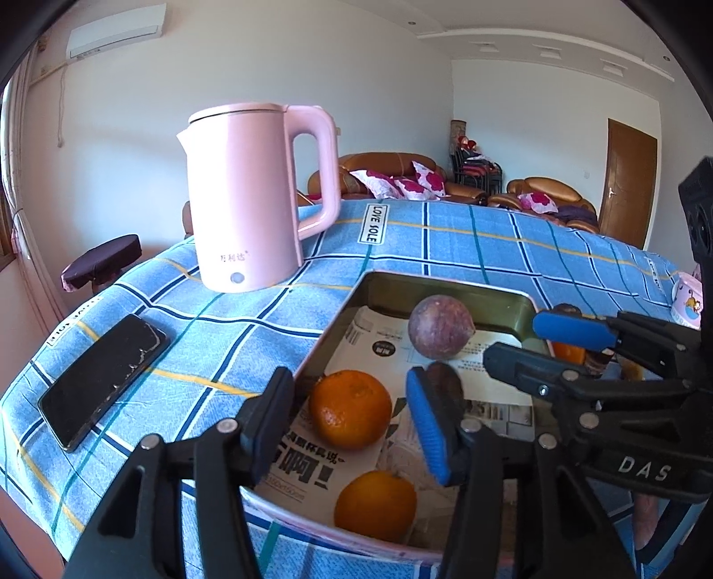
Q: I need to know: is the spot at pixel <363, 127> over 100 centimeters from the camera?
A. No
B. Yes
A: B
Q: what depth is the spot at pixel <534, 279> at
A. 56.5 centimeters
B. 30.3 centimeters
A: B
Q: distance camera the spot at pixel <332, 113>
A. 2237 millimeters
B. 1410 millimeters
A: A
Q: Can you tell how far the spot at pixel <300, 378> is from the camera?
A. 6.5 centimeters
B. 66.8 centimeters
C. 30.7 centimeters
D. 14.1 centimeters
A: D
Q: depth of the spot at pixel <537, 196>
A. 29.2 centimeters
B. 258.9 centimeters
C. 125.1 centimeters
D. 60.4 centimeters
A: B
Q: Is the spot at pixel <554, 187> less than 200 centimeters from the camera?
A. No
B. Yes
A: A
